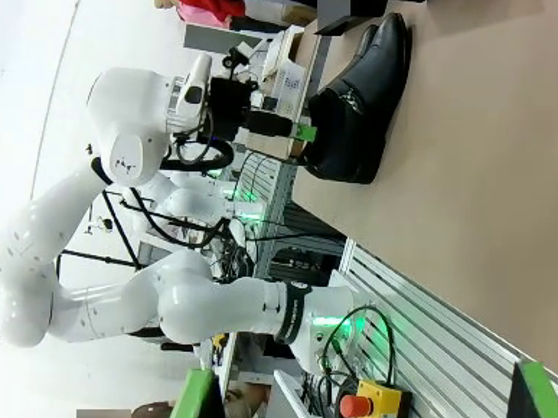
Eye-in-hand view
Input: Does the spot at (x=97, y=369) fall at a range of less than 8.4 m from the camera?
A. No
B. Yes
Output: B
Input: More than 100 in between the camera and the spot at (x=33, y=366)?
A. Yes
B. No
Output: A
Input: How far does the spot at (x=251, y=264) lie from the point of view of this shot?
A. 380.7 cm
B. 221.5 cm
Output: B
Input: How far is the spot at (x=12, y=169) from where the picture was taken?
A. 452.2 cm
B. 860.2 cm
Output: A
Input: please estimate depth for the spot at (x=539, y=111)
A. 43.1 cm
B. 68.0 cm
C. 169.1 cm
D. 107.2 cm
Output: A
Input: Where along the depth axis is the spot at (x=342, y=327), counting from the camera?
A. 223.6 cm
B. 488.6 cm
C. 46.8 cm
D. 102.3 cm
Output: D
